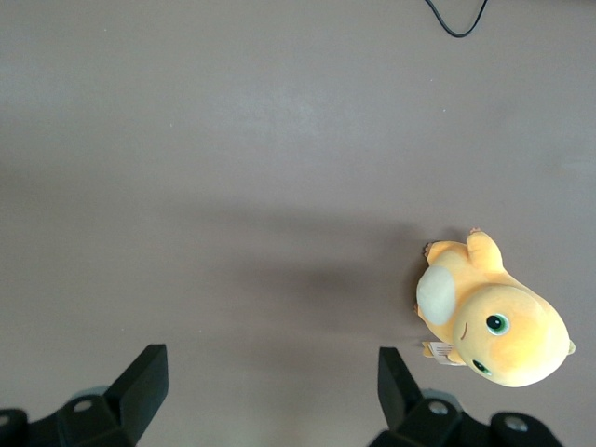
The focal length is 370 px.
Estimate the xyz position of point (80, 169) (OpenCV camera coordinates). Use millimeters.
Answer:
(-334, -78, 557)

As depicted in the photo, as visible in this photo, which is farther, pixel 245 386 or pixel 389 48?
pixel 245 386

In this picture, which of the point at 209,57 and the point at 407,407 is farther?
the point at 209,57

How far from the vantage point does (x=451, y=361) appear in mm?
636

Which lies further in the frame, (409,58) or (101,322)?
(101,322)

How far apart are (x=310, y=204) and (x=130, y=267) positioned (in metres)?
0.302

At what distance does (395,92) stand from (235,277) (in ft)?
1.227

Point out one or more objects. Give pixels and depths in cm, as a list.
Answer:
- orange plush toy (489, 321): 41.1 cm

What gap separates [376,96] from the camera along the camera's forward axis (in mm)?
542

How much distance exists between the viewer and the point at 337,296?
1.986 feet

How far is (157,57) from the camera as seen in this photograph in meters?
0.529

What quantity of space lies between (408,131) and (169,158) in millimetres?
360

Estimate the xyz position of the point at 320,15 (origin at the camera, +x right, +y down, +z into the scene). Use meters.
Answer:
(0.024, -0.290, 0.523)

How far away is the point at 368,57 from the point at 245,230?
0.314m

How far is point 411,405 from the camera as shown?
0.107 meters

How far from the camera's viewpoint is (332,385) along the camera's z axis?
0.635 m

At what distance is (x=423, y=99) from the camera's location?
1.784 feet

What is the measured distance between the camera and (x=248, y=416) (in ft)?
2.109
